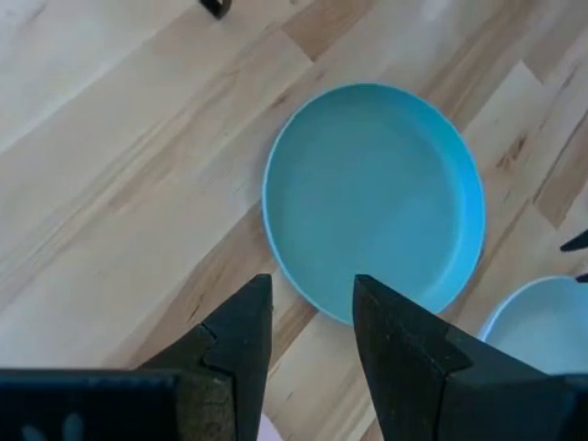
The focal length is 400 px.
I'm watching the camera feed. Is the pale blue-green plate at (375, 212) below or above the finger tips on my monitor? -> above
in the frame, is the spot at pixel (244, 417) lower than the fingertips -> yes
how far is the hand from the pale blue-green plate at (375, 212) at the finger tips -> 0.219 meters
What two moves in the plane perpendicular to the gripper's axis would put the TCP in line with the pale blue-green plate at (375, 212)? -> 0.064 meters to the right; 0.044 meters down
